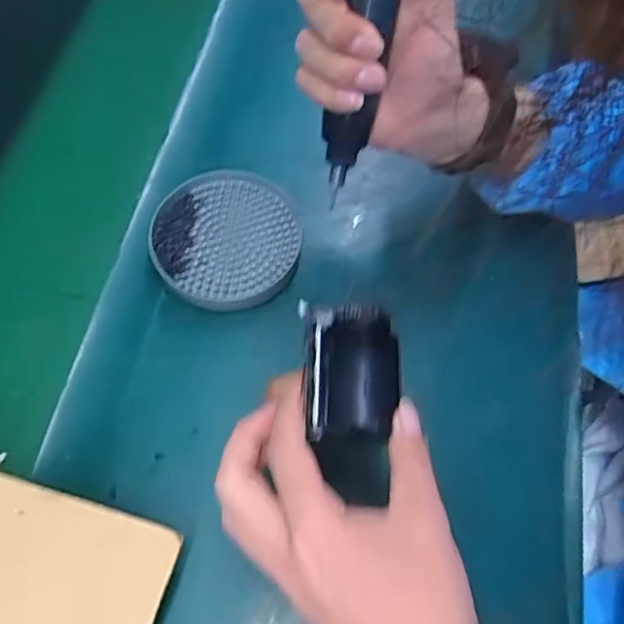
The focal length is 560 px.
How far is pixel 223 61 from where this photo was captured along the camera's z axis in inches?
20.05

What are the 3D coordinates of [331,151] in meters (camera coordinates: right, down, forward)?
(0.012, -0.101, 0.355)

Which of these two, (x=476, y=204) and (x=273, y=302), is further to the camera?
(x=476, y=204)

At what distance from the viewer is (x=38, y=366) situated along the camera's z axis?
413 millimetres

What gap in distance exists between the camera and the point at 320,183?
0.477m

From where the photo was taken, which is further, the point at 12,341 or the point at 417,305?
the point at 417,305

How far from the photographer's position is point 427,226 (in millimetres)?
486

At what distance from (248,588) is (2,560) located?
0.140m

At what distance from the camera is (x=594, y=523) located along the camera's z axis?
1.471 ft

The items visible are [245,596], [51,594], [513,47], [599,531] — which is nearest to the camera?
[51,594]

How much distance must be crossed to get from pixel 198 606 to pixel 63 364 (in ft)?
0.653

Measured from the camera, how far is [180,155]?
465mm

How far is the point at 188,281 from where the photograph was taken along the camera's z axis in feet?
1.382

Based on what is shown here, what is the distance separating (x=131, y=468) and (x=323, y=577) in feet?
0.584

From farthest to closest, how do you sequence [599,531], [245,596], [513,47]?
[599,531] → [513,47] → [245,596]

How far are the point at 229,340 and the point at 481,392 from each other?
0.224m

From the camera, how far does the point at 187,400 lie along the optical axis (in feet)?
1.289

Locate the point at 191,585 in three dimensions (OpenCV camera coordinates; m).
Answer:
(-0.073, 0.166, 0.340)

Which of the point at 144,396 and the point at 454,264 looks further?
the point at 454,264

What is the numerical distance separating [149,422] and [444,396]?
251mm

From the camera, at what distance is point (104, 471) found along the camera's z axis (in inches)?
14.46

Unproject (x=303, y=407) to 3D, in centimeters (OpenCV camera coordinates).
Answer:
(-0.4, 5.0, 29.3)

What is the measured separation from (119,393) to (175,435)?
50 mm
